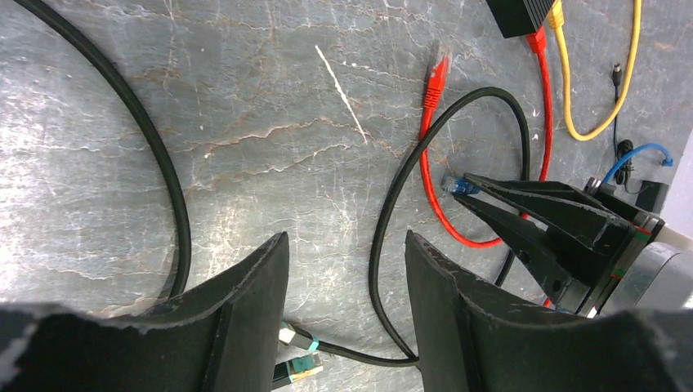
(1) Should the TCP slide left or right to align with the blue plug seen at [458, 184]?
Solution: The blue plug seen at [458, 184]? right.
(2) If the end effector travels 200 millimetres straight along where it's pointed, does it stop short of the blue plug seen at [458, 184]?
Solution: No
